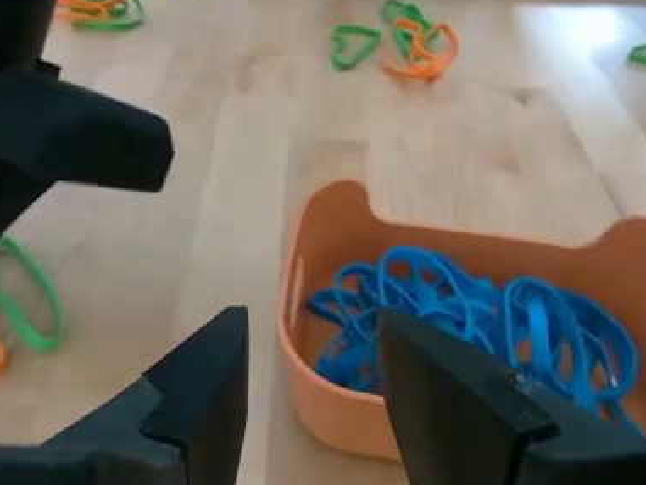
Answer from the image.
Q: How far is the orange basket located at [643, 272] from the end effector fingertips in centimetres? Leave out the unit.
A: 18.2
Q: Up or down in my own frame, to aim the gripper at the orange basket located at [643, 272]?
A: down
